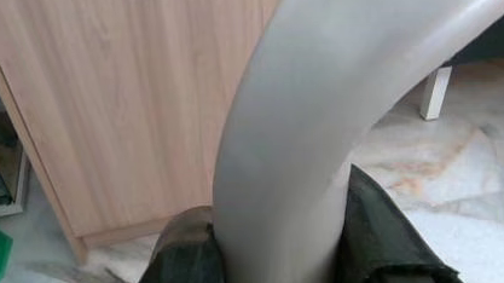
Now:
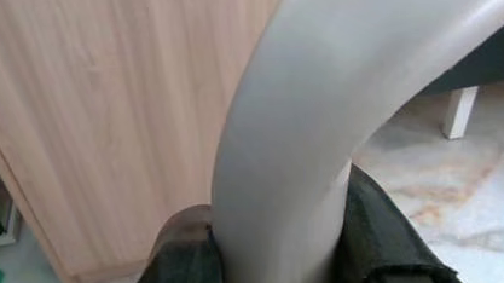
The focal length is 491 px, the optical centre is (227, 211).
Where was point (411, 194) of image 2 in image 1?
[390, 168]
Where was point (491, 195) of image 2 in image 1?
[463, 168]
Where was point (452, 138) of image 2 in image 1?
[429, 119]
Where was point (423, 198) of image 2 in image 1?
[401, 171]
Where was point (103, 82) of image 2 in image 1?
[113, 50]
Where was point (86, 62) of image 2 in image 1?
[99, 30]
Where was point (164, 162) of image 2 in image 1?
[166, 127]
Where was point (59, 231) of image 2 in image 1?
[69, 192]
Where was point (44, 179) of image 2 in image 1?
[57, 141]
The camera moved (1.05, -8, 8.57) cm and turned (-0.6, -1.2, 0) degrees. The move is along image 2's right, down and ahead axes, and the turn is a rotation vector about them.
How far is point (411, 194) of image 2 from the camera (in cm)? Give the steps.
In image 1: (390, 168)
Lens distortion: small
Corrected for the turn = (390, 168) rotated by (0.6, 1.2, 0) degrees = (402, 162)
Parallax in y = 162 - 194 = -32 px
Pixels from centre = 162 - 211 = -49 px
Depth = (focal length × move down - pixels from centre × move ahead) / parallax = (491 × (-8) - (-49) × 8.57) / (-32) = (-3928 - (-419.93)) / (-32) = -3508.07 / (-32) = 109.6 cm
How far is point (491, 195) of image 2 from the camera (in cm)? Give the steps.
In image 1: (463, 168)
Lens distortion: small
Corrected for the turn = (463, 168) rotated by (0.6, 1.2, 0) degrees = (476, 162)
Parallax in y = 162 - 195 = -33 px
Pixels from centre = 162 - 211 = -49 px
Depth = (focal length × move down - pixels from centre × move ahead) / parallax = (491 × (-8) - (-49) × 8.57) / (-33) = (-3928 - (-419.93)) / (-33) = -3508.07 / (-33) = 106.3 cm
